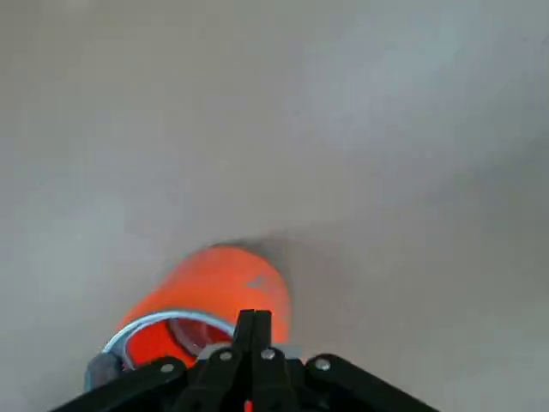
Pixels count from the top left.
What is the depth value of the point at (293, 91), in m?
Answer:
0.461 m
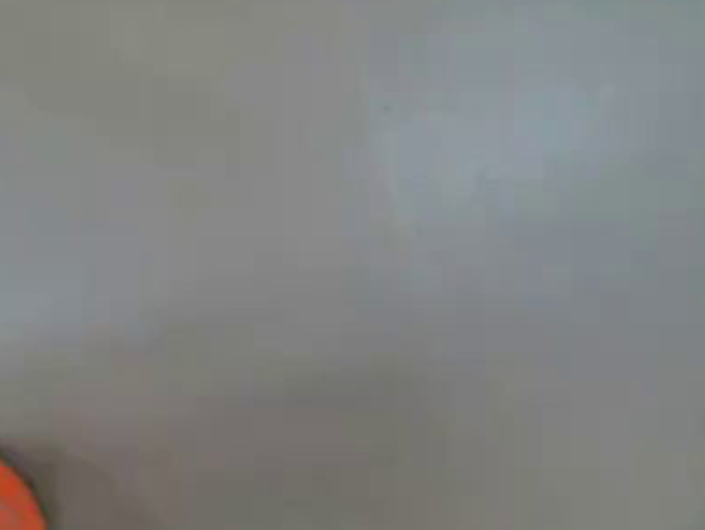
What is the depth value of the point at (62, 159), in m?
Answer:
0.637 m
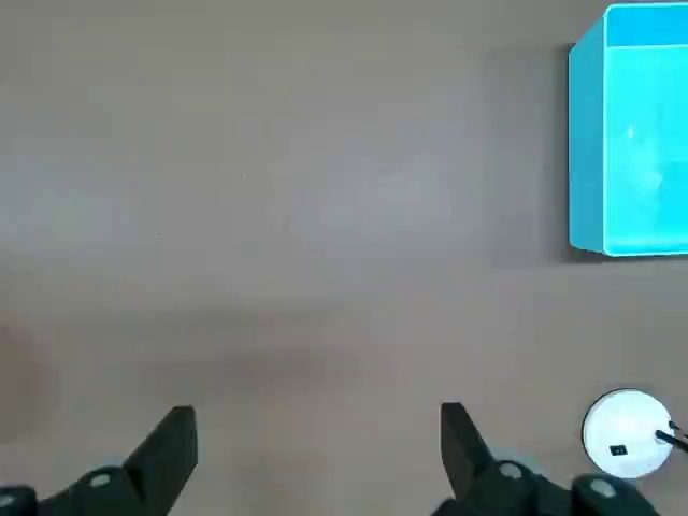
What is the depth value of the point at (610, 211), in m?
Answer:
0.630 m
